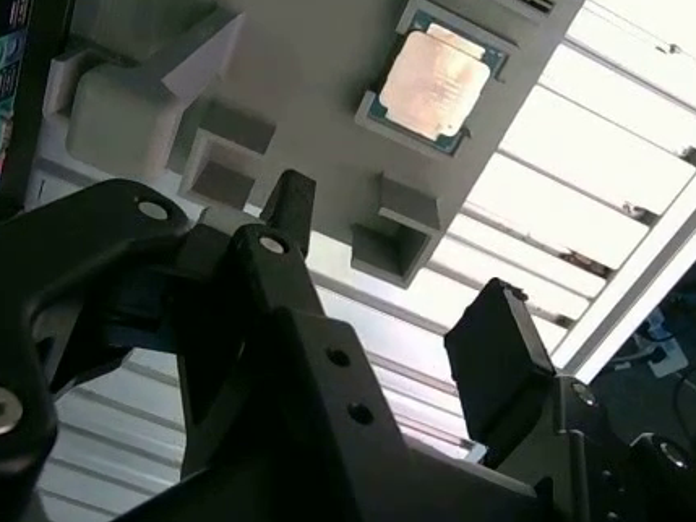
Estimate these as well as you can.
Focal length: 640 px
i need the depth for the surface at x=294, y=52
31.7 centimeters, roughly.
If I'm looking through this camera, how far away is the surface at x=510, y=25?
I'd estimate 30.4 centimeters.
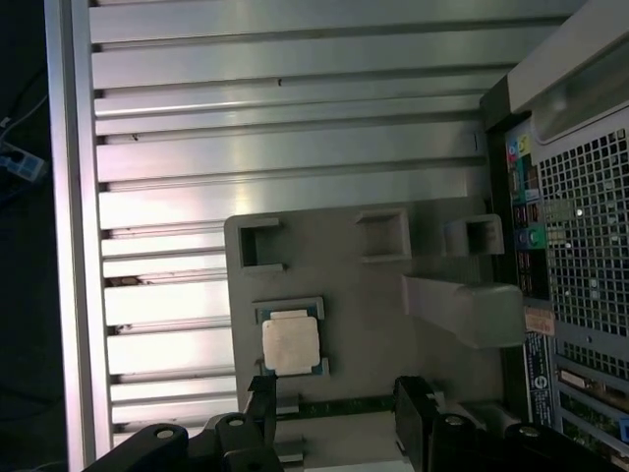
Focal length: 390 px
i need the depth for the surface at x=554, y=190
25.7 centimeters, roughly.
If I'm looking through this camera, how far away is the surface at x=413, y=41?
I'd estimate 33.1 centimeters.
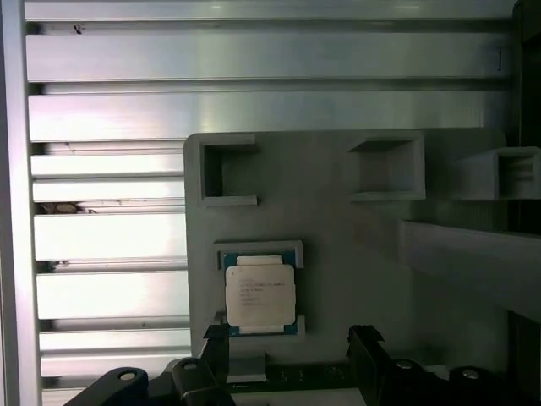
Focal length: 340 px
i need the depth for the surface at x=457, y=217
22.5 centimeters, roughly.
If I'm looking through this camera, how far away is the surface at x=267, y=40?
I'd estimate 22.3 centimeters.
